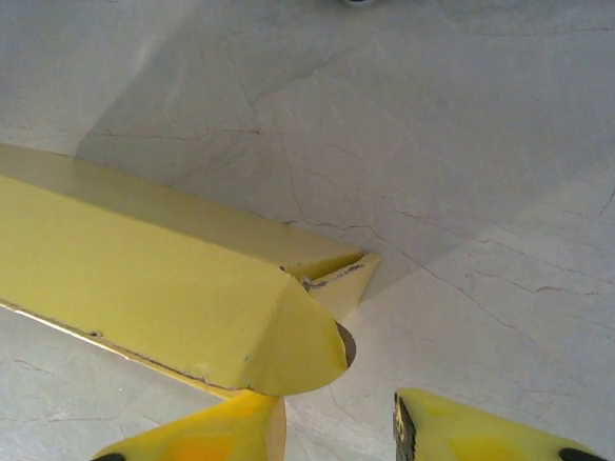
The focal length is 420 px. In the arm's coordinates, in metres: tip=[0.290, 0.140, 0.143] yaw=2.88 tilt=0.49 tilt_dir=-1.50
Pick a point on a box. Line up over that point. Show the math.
Box: pixel (137, 284)
Going straight down, the gripper lands at: (379, 320)
Error right in the picture ≈ -0.046 m
Error up in the picture ≈ 0.028 m
Picture right, in the arm's axes = (cos(yaw), sin(yaw)) = (cos(2.88), sin(2.88)) = (-0.966, 0.259)
Picture up, in the arm's axes = (-sin(yaw), cos(yaw)) = (-0.259, -0.966)
Move = error right × picture right + error up × picture up = -0.046 × (-0.966, 0.259) + 0.028 × (-0.259, -0.966) = (0.037, -0.039) m
Target = tip + move = (0.290, 0.140) + (0.037, -0.039) = (0.327, 0.101) m
Length of the move = √(0.037² + (-0.039)²) = 0.054 m
Lined up already (within 0.02 m)? 0.054 ≥ 0.02, so no
